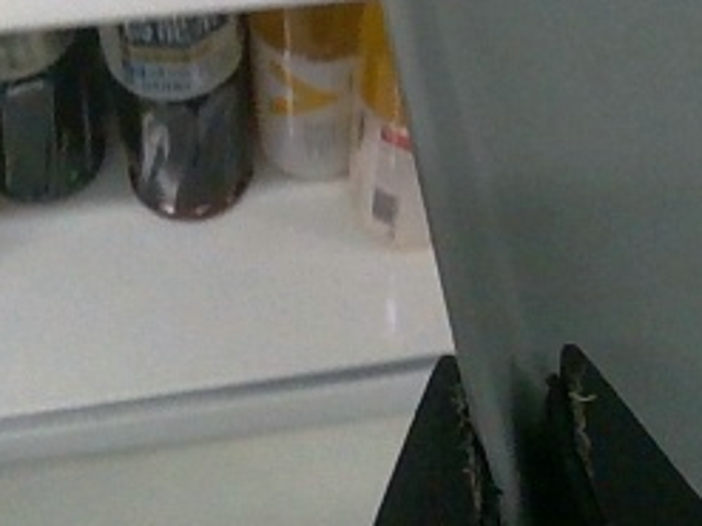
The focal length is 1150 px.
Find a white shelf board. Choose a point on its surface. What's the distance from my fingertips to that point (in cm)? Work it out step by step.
Where the fingertips would meet: at (503, 397), depth ≈ 10.0 cm
White shelf board: at (103, 322), depth ≈ 57.0 cm
Forward = object depth - fingertip depth = 57.0 - 10.0 = 47.0 cm
Right of the fingertips ≈ -15.8 cm
Down from the fingertips ≈ 6.9 cm
Total distance = √(forward² + right² + down²) = √(47.0² + (-15.8)² + 6.9²) = 50.1 cm
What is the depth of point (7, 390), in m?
0.554
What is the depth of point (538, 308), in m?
0.107
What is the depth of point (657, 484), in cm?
7.9
